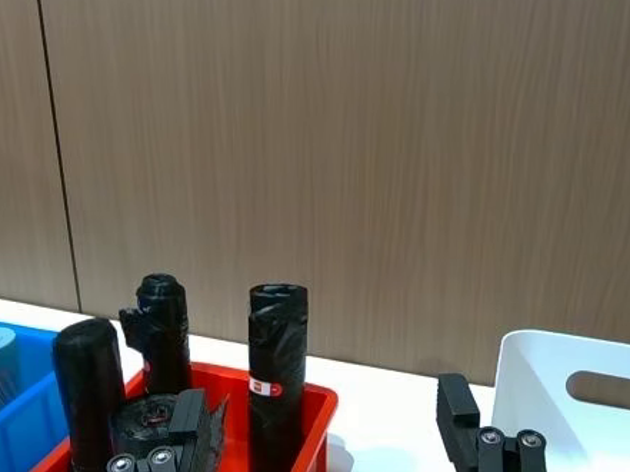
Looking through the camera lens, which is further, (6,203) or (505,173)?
(6,203)

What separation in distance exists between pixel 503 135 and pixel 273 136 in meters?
0.228

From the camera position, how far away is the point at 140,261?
2.256ft

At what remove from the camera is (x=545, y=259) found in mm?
542

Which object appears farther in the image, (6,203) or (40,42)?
(6,203)

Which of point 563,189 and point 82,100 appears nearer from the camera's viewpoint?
point 563,189

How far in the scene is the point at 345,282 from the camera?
61.6cm

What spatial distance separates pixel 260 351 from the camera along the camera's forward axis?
1.393 feet

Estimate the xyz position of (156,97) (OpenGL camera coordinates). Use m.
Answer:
(-0.174, 0.152, -0.612)

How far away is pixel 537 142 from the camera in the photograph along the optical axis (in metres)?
0.509

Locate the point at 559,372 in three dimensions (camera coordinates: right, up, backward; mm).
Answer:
(206, -115, -476)

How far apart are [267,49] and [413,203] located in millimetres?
212

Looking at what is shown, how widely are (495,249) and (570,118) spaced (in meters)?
0.141

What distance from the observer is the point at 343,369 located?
634 mm

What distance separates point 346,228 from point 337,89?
143 millimetres

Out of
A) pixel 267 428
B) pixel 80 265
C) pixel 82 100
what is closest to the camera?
pixel 267 428

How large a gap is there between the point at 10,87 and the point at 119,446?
21.46 inches

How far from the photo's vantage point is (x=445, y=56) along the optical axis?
20.06 inches

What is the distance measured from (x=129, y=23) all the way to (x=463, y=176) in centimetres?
38.6

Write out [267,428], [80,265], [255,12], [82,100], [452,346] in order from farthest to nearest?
1. [80,265]
2. [82,100]
3. [452,346]
4. [255,12]
5. [267,428]

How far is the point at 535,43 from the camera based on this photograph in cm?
48.3

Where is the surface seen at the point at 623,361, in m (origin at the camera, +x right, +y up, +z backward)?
(0.250, -0.101, -0.457)

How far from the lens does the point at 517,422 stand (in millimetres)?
494
